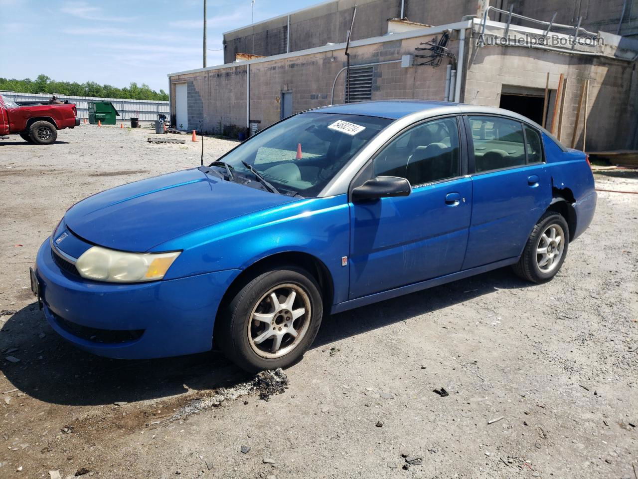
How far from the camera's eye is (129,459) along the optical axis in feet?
7.68

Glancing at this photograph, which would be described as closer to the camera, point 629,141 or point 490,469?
point 490,469

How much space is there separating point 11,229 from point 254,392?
194 inches

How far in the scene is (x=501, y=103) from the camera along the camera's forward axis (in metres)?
15.4

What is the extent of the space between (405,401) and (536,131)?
9.84 feet

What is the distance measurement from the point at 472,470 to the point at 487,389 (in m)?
0.77

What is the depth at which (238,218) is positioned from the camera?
2.89 metres

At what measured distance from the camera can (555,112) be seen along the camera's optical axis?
15.1 meters

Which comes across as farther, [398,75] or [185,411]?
[398,75]

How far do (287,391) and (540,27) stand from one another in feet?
71.3

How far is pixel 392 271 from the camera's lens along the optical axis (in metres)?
3.51

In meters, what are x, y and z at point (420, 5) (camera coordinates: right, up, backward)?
(4.66, 10.69, -22.91)

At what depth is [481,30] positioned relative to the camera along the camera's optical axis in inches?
509

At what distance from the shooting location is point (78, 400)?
2791mm

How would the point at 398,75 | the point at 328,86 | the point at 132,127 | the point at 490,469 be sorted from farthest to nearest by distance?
the point at 132,127
the point at 328,86
the point at 398,75
the point at 490,469

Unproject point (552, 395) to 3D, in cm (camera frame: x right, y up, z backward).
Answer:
(139, -93, -300)

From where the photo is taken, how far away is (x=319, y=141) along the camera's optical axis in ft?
12.4

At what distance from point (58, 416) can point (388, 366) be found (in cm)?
194

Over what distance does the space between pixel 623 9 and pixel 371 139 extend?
18.5 meters

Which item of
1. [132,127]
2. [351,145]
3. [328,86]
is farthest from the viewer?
[132,127]

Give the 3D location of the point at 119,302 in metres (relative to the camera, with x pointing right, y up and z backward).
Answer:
(-1.04, -0.33, -2.60)

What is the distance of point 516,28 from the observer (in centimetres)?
1348

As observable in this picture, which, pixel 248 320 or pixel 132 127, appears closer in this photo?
pixel 248 320
